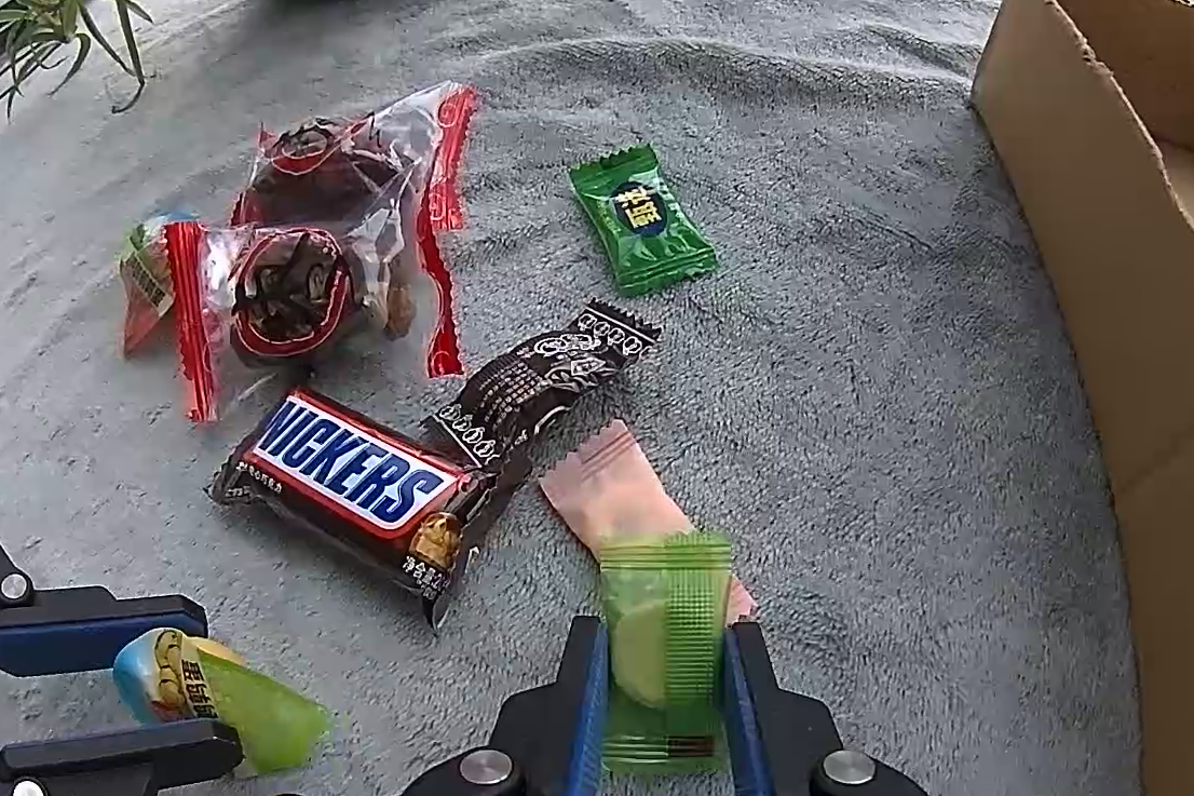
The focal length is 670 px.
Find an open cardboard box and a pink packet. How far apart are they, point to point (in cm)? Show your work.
Open cardboard box: pixel (1183, 307), depth ≈ 9.7 cm
Pink packet: pixel (614, 485), depth ≈ 13.8 cm
Offset across the image ≈ 11.8 cm
Depth offset = 13.8 − 9.7 = 4.1 cm
Total distance = √(offset across the image² + depth offset²) = √(11.8² + 4.1²) = 12.5 cm
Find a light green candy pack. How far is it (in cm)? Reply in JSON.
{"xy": [664, 643], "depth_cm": 12.0}
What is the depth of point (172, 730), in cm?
9.5
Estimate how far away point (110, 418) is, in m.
0.153
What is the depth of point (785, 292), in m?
0.156
